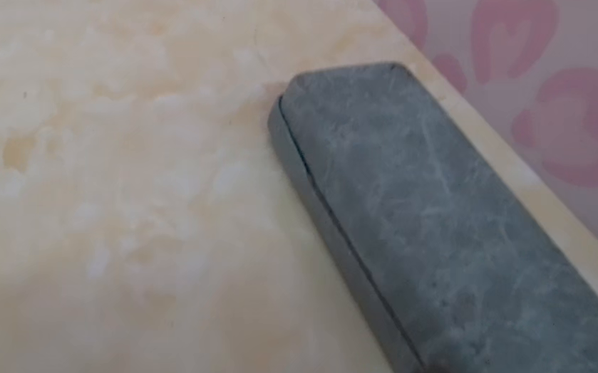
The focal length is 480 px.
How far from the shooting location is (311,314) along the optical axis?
19.7 centimetres

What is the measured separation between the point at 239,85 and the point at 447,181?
113 millimetres

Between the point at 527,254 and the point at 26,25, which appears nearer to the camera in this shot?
the point at 527,254

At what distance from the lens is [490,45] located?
0.348 meters

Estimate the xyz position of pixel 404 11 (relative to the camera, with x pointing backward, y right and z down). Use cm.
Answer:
(-39.9, 8.0, -13.1)

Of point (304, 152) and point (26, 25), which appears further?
point (26, 25)

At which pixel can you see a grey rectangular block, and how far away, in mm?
[476,246], 191 mm

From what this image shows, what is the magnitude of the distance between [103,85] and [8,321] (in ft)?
0.398

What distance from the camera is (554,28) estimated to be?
0.314 m

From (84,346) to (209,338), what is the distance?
0.045 metres

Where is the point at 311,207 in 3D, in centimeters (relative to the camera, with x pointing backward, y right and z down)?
(-21.4, 0.3, 0.7)

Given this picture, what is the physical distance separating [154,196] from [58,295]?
5.6 centimetres

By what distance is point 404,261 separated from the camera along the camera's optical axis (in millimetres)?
183

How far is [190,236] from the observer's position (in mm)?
200

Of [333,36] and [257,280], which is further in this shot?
[333,36]

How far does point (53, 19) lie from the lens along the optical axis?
0.824ft

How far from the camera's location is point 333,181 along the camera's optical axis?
0.660 ft

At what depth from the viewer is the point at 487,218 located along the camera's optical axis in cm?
20.1
